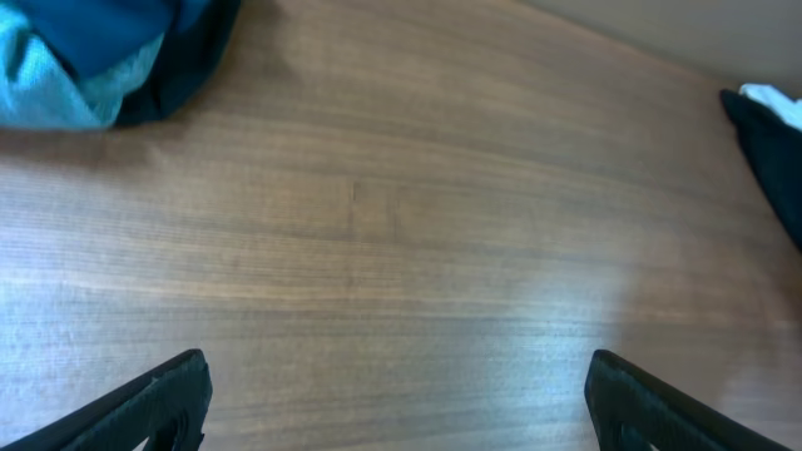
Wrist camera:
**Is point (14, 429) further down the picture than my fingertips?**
yes

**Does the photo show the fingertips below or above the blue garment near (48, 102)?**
below

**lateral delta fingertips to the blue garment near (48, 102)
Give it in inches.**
left: 6.7 inches

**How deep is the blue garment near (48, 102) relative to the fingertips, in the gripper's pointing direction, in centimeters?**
13.0 centimeters

